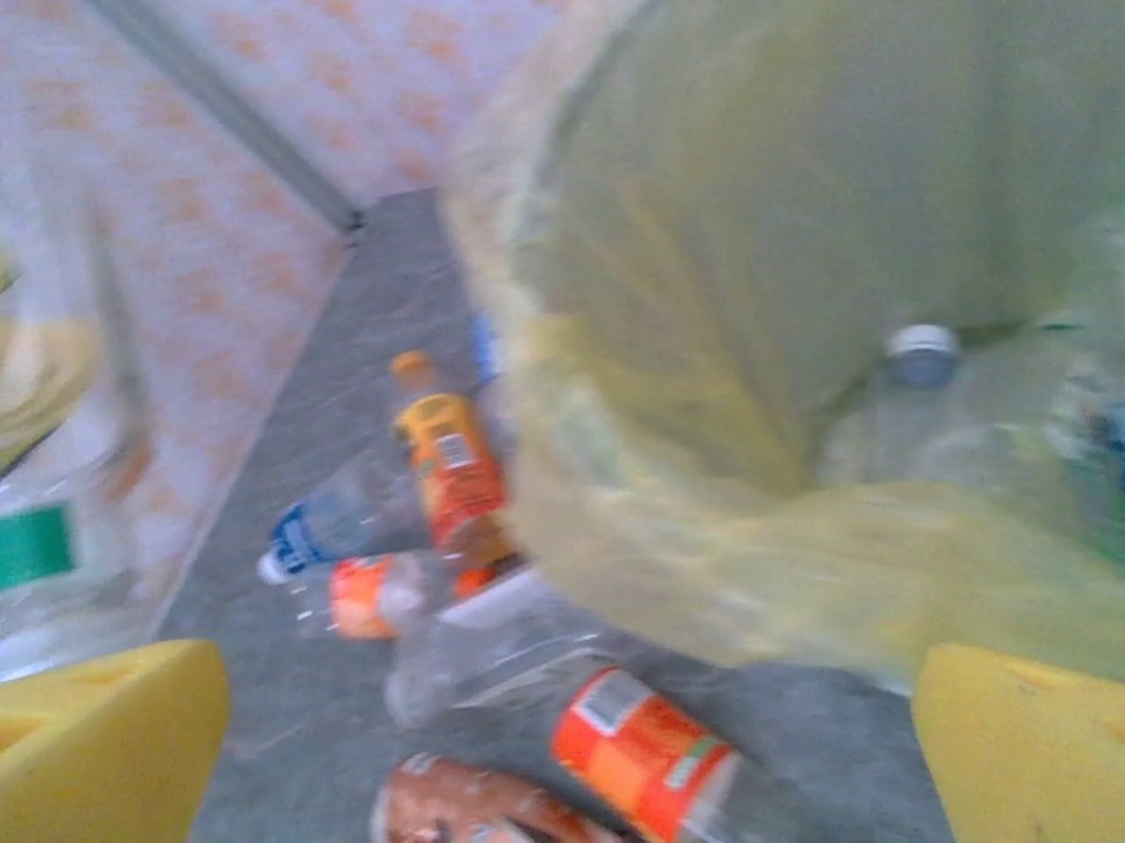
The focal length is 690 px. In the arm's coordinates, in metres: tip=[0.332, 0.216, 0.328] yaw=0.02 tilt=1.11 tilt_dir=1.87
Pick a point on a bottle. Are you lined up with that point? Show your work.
Bottle: at (454, 466)
Going straight down, the gripper lands at: (896, 808)
Offset right in the image ≈ -0.227 m
Offset up in the image ≈ 0.213 m
Image right, in the arm's axes = (cos(yaw), sin(yaw)) = (cos(0.02), sin(0.02)) = (1.000, 0.020)
Image up, in the arm's axes = (-sin(yaw), cos(yaw)) = (-0.020, 1.000)
Move = offset right × image right + offset up × image up = -0.227 × (1.000, 0.020) + 0.213 × (-0.020, 1.000) = (-0.231, 0.208) m
New position = tip + move = (0.332, 0.216) + (-0.231, 0.208) = (0.101, 0.424) m
Length of the move = √((-0.231)² + 0.208²) = 0.311 m
Lined up (within 0.02 m)? 0.311 ≥ 0.02, so no
